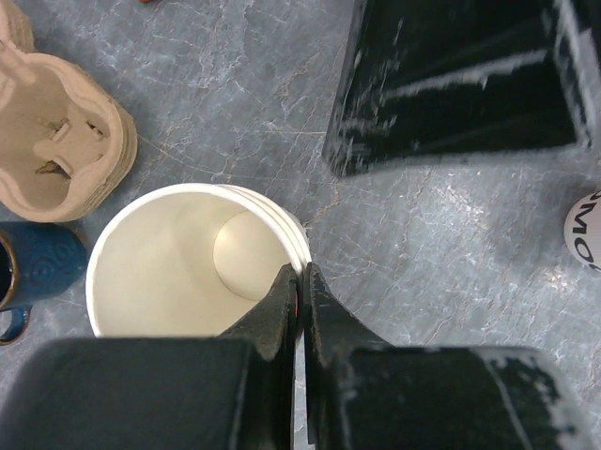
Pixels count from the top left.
Give the depth of pixel 345,142 relative to the camera. In cm, please. No need to be exact. 12 centimeters from the camera.
Tell me the distance from the viewpoint to pixel 519,234. In cm, please. No need to be exact. Depth: 29 centimeters.
So how far is pixel 234,309 from pixel 304,258? In cm, please. No need to be exact. Best guess: 7 centimeters.
distance camera pixel 299,429
In cm, please. No need to be exact. Roughly 9 centimeters from the viewpoint.
